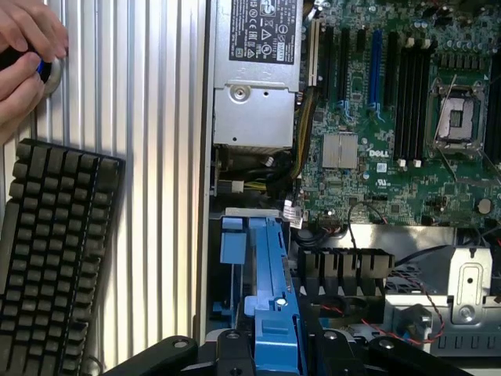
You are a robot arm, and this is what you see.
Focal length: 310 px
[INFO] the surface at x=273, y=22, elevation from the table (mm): 163
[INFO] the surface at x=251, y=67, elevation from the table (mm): 163
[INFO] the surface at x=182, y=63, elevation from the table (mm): 0
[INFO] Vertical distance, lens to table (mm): 403
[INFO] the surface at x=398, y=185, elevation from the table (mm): 17
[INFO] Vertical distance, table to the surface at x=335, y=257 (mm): 90
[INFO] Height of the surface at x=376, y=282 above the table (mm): 91
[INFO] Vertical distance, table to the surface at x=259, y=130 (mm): 163
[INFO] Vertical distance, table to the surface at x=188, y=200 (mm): 0
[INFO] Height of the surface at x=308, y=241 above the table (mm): 31
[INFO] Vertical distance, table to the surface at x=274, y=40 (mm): 163
